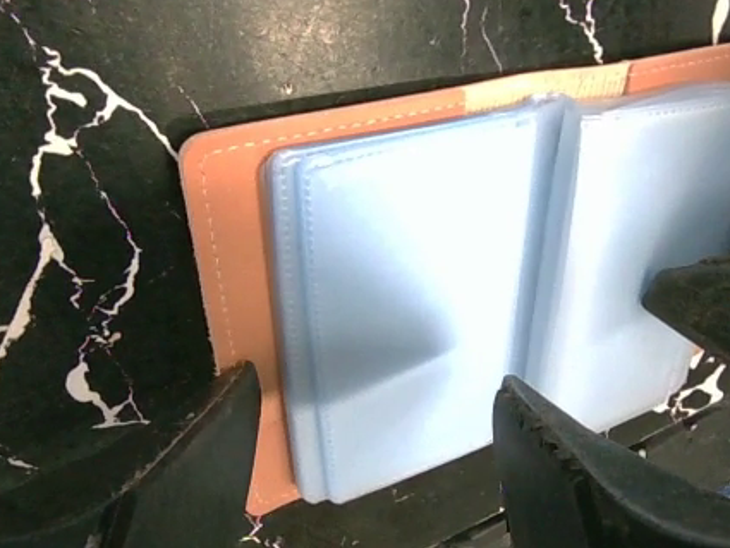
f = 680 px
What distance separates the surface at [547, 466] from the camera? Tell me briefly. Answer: Roughly 97 millimeters.
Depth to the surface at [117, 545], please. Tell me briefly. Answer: I'd estimate 72 millimeters.
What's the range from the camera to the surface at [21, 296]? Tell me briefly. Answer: The camera is 125 millimeters from the surface at [21, 296].
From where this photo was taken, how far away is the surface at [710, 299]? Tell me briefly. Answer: That's 154 millimeters.
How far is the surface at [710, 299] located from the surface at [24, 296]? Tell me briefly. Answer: Approximately 146 millimeters.
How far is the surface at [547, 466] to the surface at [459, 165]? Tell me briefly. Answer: Roughly 64 millimeters in a straight line.
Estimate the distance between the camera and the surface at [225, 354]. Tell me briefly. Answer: Depth: 145 millimeters.
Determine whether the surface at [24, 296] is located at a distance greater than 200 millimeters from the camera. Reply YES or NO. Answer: NO
